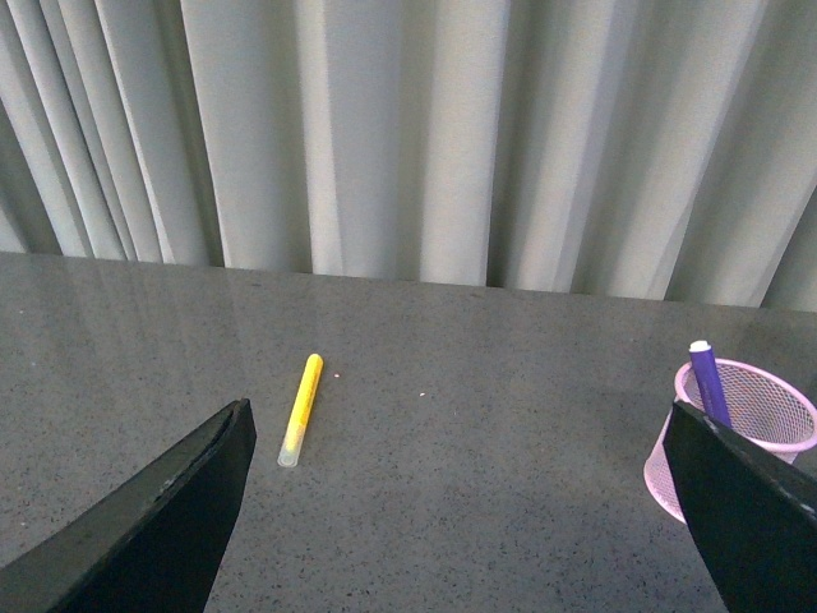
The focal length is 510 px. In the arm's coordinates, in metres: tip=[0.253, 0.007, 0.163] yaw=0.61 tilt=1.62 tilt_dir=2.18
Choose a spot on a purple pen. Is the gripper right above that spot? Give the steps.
Purple pen: pixel (702, 356)
Spot straight below the gripper: below the picture
Gap right in the picture ≈ 0.208 m
Gap up in the picture ≈ 0.228 m
Picture right, in the arm's axes = (cos(yaw), sin(yaw)) = (cos(0.61), sin(0.61)) = (0.820, 0.573)
Picture up, in the arm's axes = (-sin(yaw), cos(yaw)) = (-0.573, 0.820)
Move = gap right × picture right + gap up × picture up = 0.208 × (0.820, 0.573) + 0.228 × (-0.573, 0.820) = (0.040, 0.306) m
New position = tip + move = (0.253, 0.007) + (0.040, 0.306) = (0.293, 0.313) m
Distance to move = √(0.040² + 0.306²) = 0.309 m
Lined up (within 0.02 m)? 0.309 ≥ 0.02, so no
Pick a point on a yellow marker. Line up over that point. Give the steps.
Yellow marker: pixel (294, 439)
Spot straight below the gripper: below the picture
Gap right in the picture ≈ -0.095 m
Gap up in the picture ≈ 0.245 m
Picture right, in the arm's axes = (cos(yaw), sin(yaw)) = (cos(0.61), sin(0.61)) = (0.820, 0.573)
Picture up, in the arm's axes = (-sin(yaw), cos(yaw)) = (-0.573, 0.820)
Move = gap right × picture right + gap up × picture up = -0.095 × (0.820, 0.573) + 0.245 × (-0.573, 0.820) = (-0.218, 0.146) m
New position = tip + move = (0.253, 0.007) + (-0.218, 0.146) = (0.035, 0.153) m
Distance to move = √((-0.218)² + 0.146²) = 0.262 m
Lined up before moving (within 0.02 m)? 0.262 ≥ 0.02, so no
